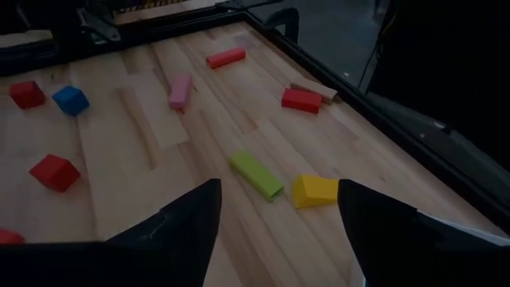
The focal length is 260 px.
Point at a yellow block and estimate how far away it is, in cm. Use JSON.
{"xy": [314, 191], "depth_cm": 29.2}
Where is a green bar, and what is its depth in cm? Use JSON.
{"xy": [256, 175], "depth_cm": 31.2}
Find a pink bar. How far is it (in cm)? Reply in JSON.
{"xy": [179, 90], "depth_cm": 42.1}
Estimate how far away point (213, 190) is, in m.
0.092
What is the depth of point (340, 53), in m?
2.237
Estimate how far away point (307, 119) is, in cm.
39.9
